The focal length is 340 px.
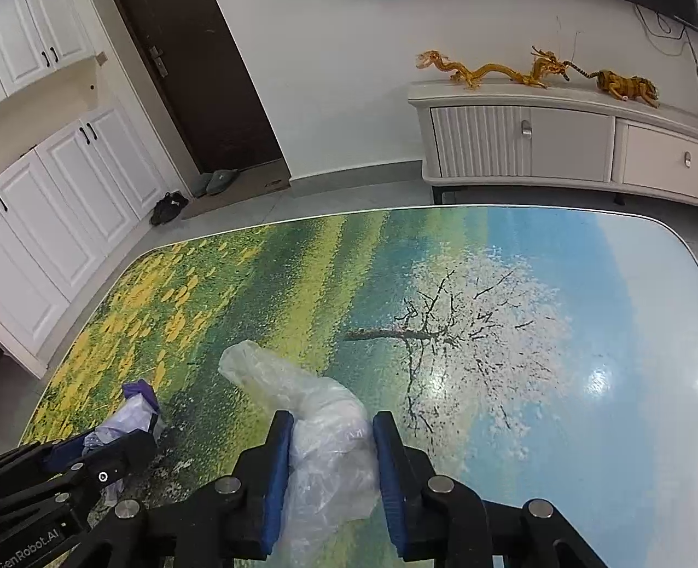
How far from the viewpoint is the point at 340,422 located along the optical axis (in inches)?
4.08

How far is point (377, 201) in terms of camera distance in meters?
1.268

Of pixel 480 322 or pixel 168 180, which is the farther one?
pixel 168 180

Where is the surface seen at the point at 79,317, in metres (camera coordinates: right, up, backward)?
(-1.472, -0.118, -1.406)

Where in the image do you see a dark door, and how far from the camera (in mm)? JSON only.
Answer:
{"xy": [196, 64], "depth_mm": 1639}

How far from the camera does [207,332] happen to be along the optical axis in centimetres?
22.3

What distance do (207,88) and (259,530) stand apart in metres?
2.319

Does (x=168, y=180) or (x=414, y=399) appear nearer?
(x=414, y=399)

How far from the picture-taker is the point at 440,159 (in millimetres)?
951

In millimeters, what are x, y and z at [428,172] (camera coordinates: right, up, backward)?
(246, 352, -998)

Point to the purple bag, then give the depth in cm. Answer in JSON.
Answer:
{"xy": [132, 412], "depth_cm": 15.0}

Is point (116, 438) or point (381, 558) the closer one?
point (381, 558)

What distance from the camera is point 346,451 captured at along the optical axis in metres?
0.098

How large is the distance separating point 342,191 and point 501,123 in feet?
2.483

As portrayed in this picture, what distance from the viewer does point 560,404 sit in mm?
122

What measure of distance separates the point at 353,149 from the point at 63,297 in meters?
1.622

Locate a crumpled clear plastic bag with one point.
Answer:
[283, 376]

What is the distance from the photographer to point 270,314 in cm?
21.6

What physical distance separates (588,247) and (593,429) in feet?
0.421

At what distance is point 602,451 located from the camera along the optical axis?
0.099m
